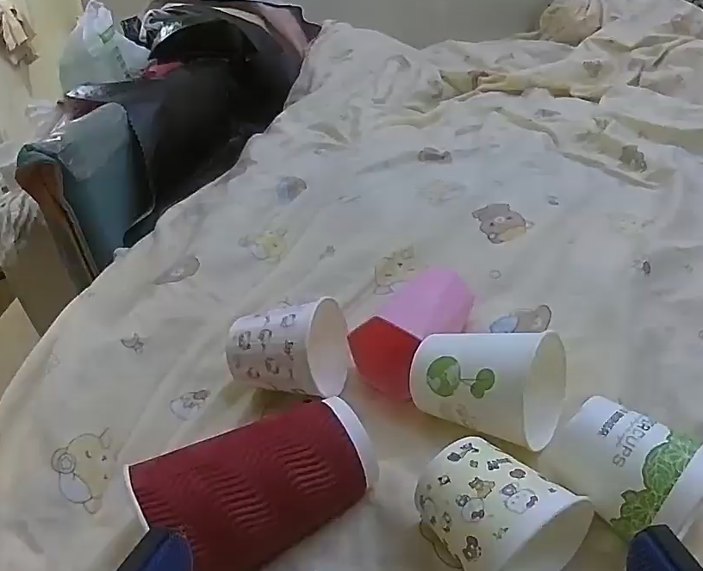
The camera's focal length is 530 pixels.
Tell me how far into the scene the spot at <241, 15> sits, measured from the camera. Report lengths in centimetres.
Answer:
The depth is 118.9 centimetres.
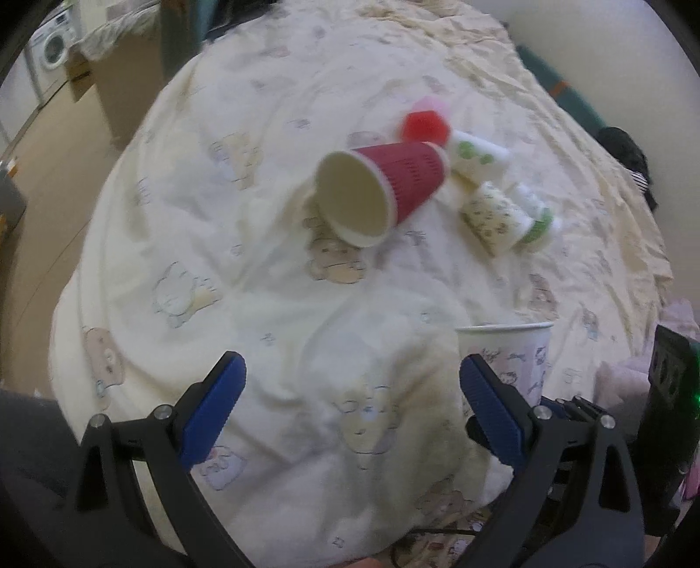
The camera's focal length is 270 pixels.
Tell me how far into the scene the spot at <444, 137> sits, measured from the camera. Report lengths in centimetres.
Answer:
The depth is 29.4 centimetres.
